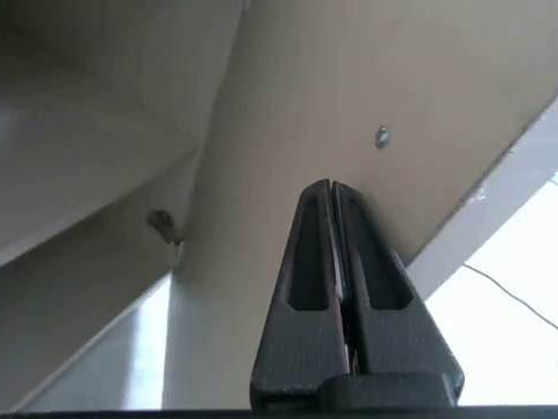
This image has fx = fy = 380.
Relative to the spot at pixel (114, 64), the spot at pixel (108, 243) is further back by 17cm.
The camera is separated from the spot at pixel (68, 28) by 53cm.
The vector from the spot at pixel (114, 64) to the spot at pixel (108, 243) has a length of 32cm.
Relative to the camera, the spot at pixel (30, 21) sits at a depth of 54cm.
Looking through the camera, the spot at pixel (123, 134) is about 51cm away.
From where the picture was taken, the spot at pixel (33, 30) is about 55cm away.
